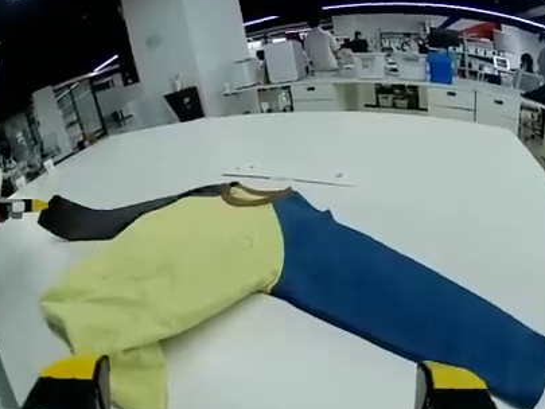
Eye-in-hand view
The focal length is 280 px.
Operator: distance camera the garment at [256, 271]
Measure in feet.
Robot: Approx. 1.0ft.
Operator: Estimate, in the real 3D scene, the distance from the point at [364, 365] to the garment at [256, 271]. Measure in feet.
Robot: Approx. 0.5ft.
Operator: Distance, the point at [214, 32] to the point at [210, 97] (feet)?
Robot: Approx. 2.6ft.
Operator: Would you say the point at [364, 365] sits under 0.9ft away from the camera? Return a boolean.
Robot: True
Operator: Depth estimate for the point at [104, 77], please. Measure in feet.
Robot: Approx. 16.3ft.
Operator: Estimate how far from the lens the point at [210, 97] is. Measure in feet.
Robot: Approx. 9.3ft.
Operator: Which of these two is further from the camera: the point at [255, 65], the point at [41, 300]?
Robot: The point at [255, 65].
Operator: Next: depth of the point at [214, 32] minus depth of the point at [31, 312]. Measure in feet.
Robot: Approx. 8.0ft.
